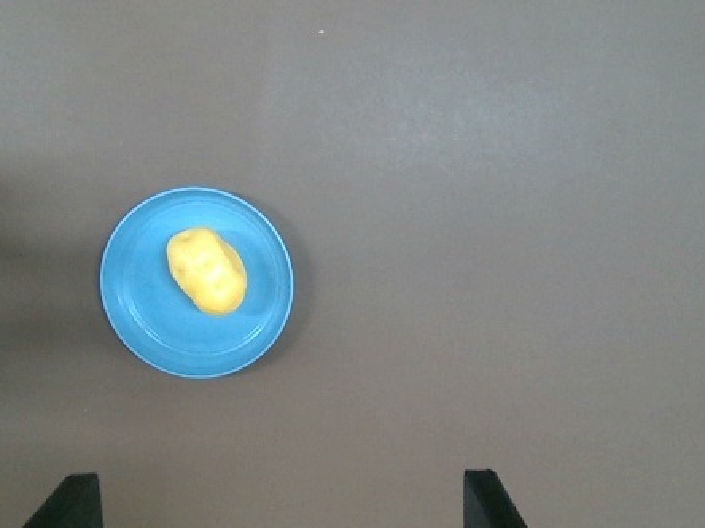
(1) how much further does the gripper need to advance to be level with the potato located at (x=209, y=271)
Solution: 17.2 in
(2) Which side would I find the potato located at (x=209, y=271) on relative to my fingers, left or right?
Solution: Left
